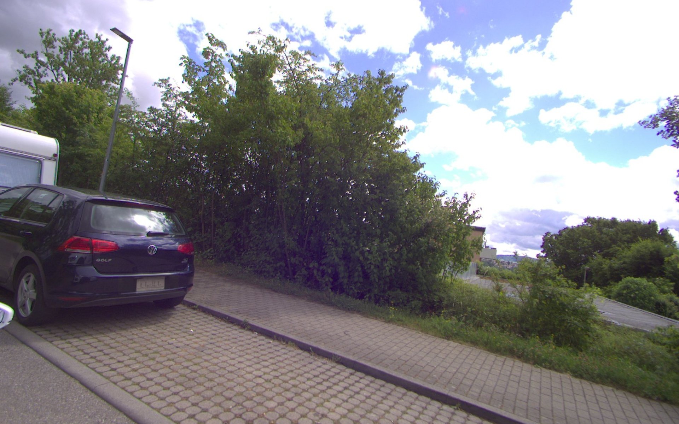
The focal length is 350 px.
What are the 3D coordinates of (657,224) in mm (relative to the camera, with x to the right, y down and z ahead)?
(36120, 318, 39850)

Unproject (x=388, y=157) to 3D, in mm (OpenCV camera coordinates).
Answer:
(947, -1235, 6969)

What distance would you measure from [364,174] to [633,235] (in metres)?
47.7

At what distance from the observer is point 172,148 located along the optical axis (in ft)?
32.5

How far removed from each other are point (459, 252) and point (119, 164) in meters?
11.0

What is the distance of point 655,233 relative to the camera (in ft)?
131

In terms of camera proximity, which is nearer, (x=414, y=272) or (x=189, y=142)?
(x=414, y=272)

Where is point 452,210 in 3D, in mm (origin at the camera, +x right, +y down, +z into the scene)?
(2368, -219, 7422)

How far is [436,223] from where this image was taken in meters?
6.92

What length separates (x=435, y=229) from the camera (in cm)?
705

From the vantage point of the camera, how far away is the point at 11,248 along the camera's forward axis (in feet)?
12.5

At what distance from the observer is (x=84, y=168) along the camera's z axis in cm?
1325

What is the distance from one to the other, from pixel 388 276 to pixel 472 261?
1.94m

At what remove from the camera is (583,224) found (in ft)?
153

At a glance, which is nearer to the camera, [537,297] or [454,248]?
[537,297]

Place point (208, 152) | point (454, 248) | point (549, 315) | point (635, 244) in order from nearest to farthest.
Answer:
point (549, 315), point (454, 248), point (208, 152), point (635, 244)

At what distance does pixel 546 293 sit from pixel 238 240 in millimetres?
7315

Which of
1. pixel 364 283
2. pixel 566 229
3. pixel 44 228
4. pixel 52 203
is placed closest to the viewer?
pixel 44 228

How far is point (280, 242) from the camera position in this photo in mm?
8142

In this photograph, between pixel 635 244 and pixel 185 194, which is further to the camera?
pixel 635 244

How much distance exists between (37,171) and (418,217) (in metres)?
8.02

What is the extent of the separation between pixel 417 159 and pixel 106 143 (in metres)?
10.8

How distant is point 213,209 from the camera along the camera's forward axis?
31.4 ft
